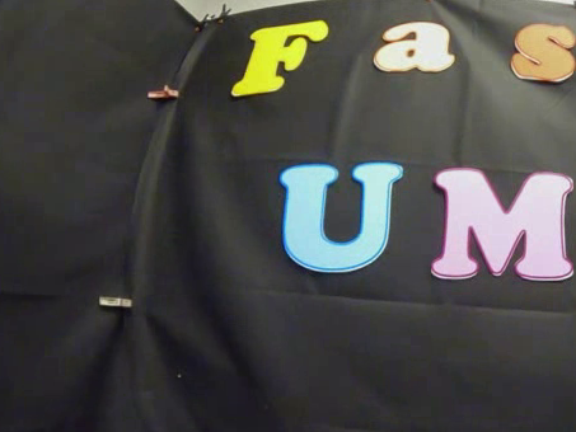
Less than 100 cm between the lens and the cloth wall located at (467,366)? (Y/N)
Y.
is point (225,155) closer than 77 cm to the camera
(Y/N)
N.
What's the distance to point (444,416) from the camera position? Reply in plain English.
Roughly 82 cm.
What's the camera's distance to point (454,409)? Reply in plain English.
I'd say 81 cm.
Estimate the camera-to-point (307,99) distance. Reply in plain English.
Its depth is about 122 cm.
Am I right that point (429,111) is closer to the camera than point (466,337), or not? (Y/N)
N.
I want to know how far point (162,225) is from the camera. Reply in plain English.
128 cm or so.
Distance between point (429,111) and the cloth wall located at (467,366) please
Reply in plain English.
Roughly 77 cm.
